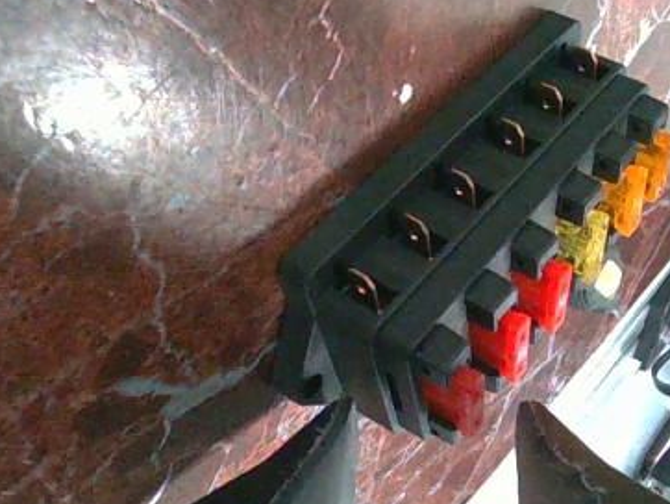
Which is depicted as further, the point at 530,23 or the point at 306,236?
the point at 530,23

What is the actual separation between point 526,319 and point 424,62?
5.2cm

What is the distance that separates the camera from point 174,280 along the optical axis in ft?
0.37

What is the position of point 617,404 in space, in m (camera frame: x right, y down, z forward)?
(0.193, 0.104, 0.469)

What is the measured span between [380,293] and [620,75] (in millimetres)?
80

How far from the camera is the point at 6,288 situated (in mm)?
94

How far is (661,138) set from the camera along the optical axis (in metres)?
0.16

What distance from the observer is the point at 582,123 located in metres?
0.15

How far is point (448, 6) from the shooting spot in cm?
13.6

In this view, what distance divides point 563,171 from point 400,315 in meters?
0.05

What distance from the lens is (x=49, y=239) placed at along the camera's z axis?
9.5 centimetres

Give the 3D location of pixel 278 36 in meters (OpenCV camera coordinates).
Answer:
(-0.008, -0.031, 0.109)

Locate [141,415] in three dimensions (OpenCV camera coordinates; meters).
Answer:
(-0.031, 0.027, 0.121)

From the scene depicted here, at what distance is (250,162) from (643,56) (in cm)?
16.0

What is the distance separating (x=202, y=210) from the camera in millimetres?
113

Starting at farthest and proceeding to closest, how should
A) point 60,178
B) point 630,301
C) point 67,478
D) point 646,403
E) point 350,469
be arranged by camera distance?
1. point 646,403
2. point 630,301
3. point 350,469
4. point 67,478
5. point 60,178

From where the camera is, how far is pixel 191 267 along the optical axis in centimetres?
11.5

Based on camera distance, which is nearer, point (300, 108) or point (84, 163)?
point (84, 163)

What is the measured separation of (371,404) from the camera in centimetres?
14.2

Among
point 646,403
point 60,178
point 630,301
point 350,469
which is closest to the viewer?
point 60,178

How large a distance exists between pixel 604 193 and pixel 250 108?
8.4 cm

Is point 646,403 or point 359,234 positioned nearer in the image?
point 359,234

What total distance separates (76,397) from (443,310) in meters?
0.06
